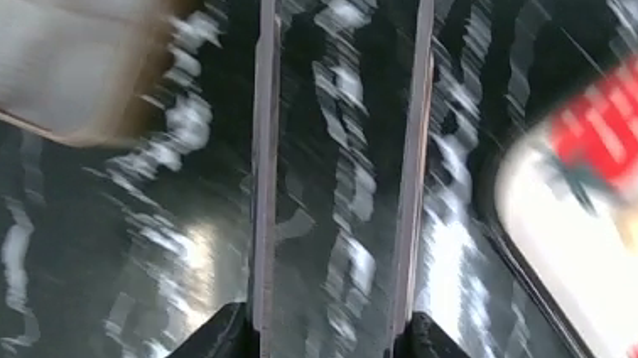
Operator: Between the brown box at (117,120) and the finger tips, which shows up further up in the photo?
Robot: the brown box at (117,120)
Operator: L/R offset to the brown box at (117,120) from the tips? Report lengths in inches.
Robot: left 4.4
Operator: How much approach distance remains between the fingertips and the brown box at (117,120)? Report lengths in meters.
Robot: 0.178
